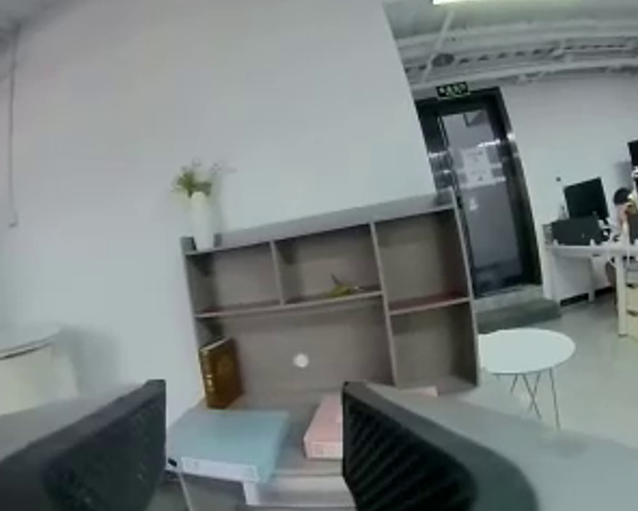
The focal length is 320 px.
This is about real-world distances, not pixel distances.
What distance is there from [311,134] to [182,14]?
84.4cm

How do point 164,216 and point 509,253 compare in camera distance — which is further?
point 509,253

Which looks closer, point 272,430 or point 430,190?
point 272,430

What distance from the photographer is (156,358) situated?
1186 mm

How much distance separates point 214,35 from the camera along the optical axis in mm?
1114

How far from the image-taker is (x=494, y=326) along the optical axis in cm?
336.8

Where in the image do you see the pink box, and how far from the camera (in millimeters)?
(322,427), 760 millimeters

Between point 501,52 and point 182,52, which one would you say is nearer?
point 182,52

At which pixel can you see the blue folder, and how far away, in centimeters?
(236, 443), 72.8 centimeters

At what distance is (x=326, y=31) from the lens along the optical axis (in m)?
1.081

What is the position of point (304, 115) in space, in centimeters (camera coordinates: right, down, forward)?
(-3.9, -49.9, 110.2)

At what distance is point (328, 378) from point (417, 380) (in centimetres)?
30.0

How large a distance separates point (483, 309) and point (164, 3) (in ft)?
12.919

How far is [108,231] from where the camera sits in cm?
118.4

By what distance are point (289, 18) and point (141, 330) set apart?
55.31 inches

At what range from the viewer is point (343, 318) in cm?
111.3

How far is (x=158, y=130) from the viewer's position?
1150mm

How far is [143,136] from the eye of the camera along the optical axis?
3.789 feet

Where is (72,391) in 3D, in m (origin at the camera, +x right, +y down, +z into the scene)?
(-1.158, 0.694, 1.236)
